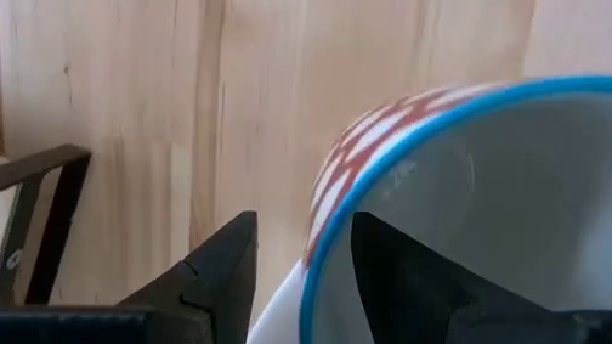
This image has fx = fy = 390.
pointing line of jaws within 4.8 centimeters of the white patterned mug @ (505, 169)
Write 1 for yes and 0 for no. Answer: 0
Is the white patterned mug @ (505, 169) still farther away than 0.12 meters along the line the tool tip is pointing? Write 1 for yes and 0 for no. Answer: 0
